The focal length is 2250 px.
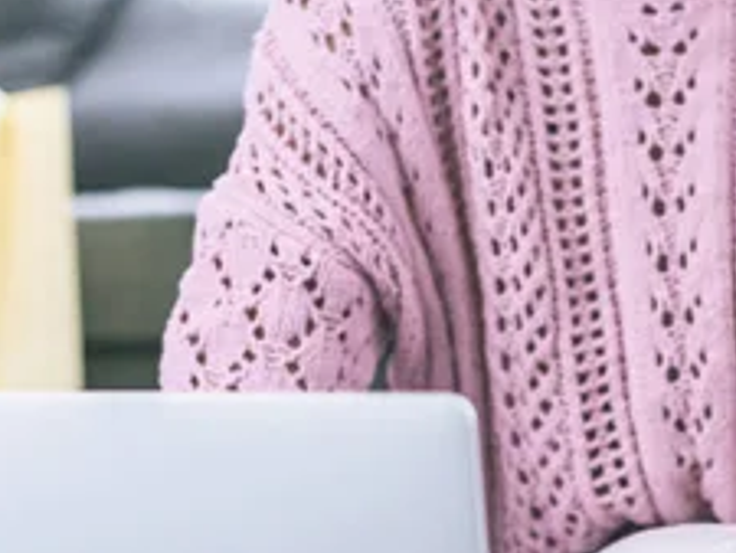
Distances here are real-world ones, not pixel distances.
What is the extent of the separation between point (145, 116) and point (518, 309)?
1.27 meters

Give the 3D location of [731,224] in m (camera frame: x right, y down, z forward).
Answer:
(0.19, -0.03, 1.18)

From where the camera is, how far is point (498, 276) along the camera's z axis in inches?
46.8

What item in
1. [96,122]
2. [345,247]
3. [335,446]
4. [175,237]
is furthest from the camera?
[96,122]

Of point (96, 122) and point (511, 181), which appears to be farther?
point (96, 122)

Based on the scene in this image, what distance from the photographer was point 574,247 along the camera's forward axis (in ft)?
3.93

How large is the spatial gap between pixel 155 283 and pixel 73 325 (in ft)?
0.26

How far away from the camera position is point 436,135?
1201mm

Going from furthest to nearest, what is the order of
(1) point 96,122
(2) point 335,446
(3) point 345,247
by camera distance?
(1) point 96,122, (3) point 345,247, (2) point 335,446

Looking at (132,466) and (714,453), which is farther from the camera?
(714,453)

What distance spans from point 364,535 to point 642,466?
0.46 meters

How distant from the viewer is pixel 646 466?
1.18 meters

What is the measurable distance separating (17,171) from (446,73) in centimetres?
84

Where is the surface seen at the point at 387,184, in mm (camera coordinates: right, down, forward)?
(10, -47, 1173)

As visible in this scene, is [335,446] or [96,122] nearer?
[335,446]

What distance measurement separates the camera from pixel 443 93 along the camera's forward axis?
47.5 inches

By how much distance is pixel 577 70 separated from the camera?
1.20 m

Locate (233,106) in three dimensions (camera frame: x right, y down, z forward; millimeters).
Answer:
(-139, -177, 2377)

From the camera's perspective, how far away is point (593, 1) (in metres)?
1.20

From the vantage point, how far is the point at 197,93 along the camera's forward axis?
2418 millimetres

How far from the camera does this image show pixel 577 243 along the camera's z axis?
120 centimetres

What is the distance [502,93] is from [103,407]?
1.51 feet

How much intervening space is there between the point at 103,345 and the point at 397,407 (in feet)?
4.20
